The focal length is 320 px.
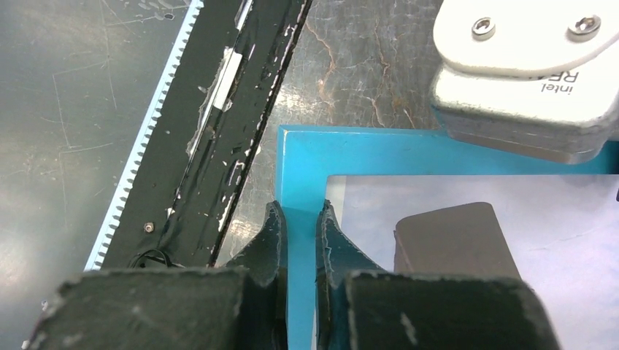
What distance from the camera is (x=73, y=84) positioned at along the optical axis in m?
0.36

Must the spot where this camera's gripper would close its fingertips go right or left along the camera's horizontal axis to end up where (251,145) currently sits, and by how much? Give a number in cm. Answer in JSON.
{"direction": "left", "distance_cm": 6.4}

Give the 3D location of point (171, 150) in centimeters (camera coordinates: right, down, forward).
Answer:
(-15.5, -2.9, 35.8)

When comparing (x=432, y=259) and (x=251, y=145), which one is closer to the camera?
(x=432, y=259)

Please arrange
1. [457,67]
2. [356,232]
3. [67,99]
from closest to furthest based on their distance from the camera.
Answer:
[457,67] < [356,232] < [67,99]

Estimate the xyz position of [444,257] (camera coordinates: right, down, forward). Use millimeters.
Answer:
(77, 46, 177)

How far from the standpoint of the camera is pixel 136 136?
14.07 inches

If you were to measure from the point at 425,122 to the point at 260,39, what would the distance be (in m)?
0.22

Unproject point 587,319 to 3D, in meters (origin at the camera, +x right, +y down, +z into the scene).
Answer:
(0.204, 0.105, 0.228)

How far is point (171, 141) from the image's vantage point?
0.36 m

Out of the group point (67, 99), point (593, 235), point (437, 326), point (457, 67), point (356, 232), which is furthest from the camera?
point (67, 99)

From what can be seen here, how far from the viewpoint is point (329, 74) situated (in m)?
0.37

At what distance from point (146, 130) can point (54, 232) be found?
15.2cm

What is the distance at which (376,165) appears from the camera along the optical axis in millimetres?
143

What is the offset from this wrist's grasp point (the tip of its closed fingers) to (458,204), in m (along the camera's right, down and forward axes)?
(0.085, -0.001, 0.025)

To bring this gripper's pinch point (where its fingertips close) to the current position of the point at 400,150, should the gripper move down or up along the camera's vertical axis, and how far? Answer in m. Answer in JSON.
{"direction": "up", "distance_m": 0.028}

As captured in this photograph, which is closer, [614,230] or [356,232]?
[356,232]

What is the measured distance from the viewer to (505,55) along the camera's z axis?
0.08 meters

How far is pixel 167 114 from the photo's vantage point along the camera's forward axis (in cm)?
35.9

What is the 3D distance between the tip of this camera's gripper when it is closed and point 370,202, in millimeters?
37

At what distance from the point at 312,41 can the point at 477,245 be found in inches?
11.59

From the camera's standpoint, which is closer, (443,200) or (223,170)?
(443,200)

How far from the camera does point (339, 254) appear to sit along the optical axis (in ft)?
0.28

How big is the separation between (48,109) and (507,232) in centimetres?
46.0

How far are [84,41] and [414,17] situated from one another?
391mm

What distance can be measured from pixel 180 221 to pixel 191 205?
0.82 inches

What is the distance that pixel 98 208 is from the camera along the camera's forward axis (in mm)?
351
